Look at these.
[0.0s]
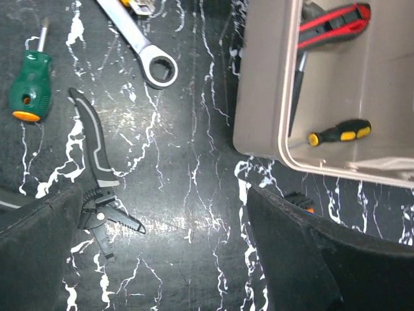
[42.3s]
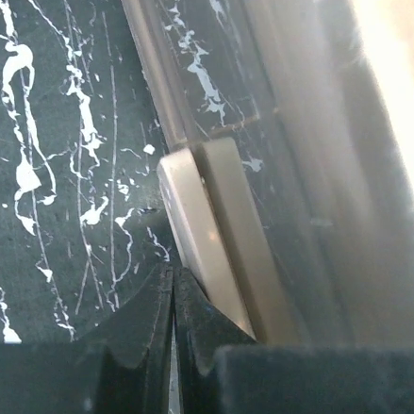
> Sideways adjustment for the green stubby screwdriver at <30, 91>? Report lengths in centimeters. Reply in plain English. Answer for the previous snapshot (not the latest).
The side-to-side move that centers the gripper on the green stubby screwdriver at <30, 91> is 11.4 centimeters to the left.
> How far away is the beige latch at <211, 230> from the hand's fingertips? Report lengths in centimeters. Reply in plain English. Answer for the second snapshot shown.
Distance from the claw tips to the beige latch at <211, 230> is estimated at 2.5 centimeters.
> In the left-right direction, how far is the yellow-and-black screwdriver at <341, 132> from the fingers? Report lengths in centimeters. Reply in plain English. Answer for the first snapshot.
The lateral move that lines the hand up with the yellow-and-black screwdriver at <341, 132> is 21.4 centimeters to the right.
